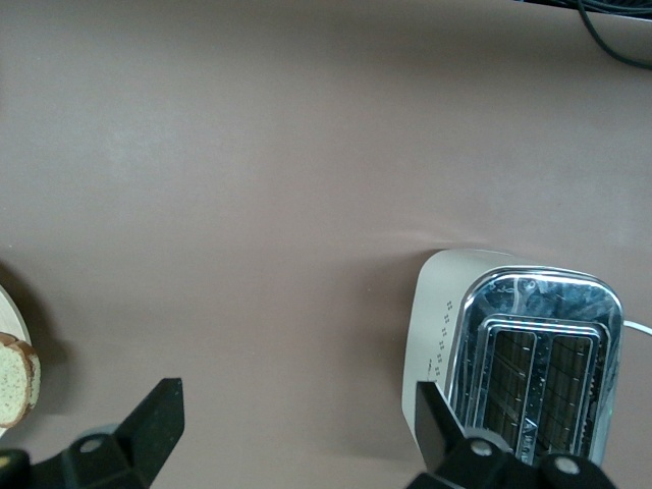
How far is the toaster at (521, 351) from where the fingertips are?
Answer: 28.2 centimetres.
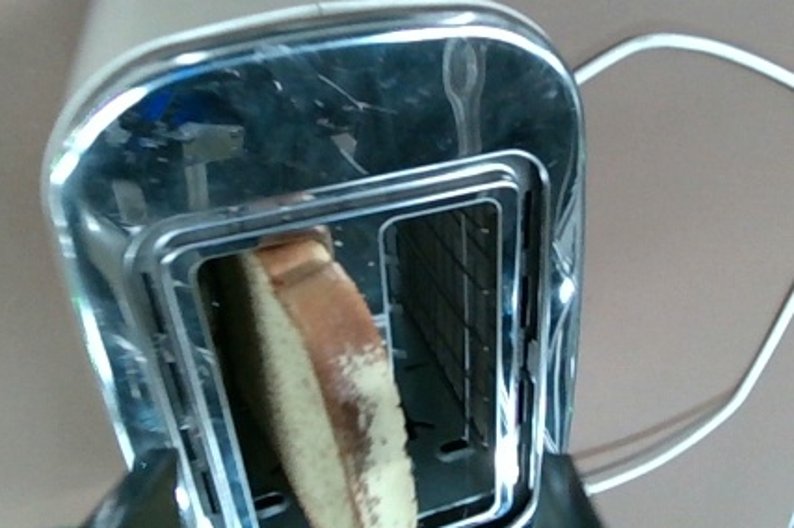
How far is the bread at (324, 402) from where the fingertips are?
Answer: 2.1 centimetres.
